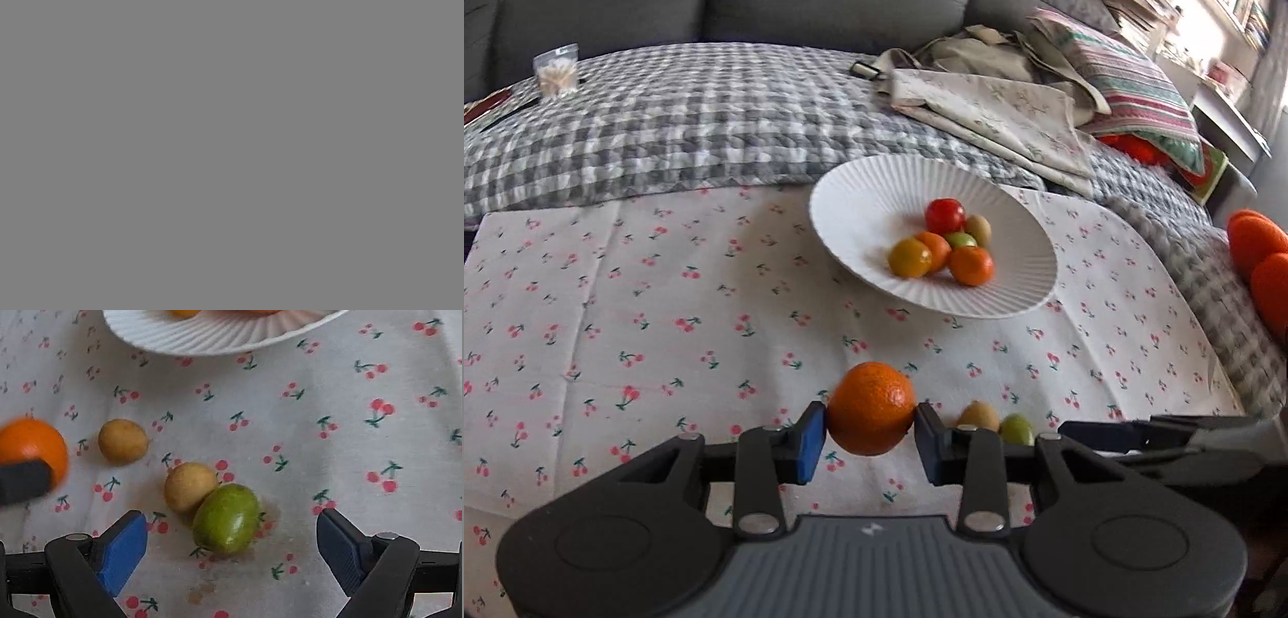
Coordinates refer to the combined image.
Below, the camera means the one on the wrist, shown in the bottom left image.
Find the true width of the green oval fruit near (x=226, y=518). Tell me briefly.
Probably around 2.8 centimetres.
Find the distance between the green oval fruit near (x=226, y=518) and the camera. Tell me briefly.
17.3 centimetres or so.
